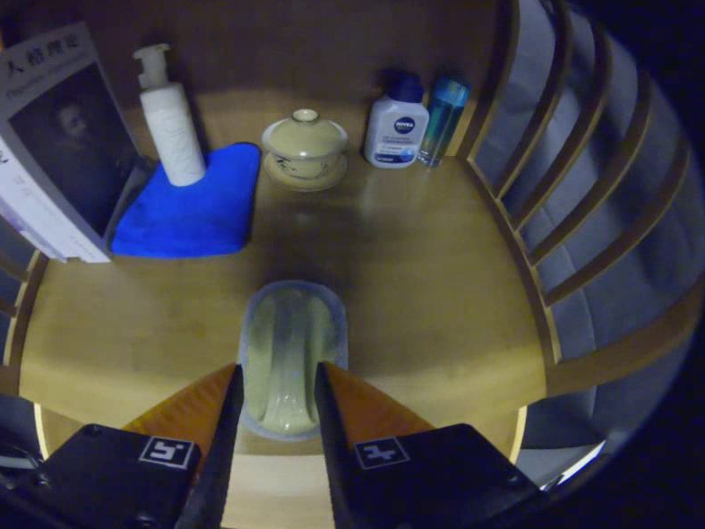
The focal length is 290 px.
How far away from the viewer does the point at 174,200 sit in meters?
0.24

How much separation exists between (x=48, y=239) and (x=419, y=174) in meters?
0.42

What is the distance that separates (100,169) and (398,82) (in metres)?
0.31

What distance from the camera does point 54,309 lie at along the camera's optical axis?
165 mm

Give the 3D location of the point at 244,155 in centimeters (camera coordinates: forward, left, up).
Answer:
(28.7, 11.7, 14.2)

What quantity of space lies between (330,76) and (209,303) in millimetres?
270

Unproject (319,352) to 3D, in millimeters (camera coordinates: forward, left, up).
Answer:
(167, 18, -61)

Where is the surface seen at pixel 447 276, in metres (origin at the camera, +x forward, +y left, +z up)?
(0.255, -0.088, -0.013)

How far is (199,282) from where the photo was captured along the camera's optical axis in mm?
216

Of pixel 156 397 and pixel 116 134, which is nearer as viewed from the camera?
pixel 156 397

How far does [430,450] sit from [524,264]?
0.26 meters

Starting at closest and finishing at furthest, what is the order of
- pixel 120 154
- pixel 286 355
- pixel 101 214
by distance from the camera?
pixel 286 355, pixel 101 214, pixel 120 154

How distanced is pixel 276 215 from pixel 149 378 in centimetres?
20.4

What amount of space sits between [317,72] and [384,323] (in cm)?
27.0

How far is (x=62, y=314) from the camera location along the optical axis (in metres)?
0.17

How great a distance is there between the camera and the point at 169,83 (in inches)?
6.60

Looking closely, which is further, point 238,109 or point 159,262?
point 238,109

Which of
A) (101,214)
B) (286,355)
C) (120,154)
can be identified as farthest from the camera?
(120,154)

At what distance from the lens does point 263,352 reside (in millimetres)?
162

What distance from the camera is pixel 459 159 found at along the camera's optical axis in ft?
1.16

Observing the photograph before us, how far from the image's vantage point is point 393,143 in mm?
285

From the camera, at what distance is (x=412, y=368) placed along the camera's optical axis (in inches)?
8.14
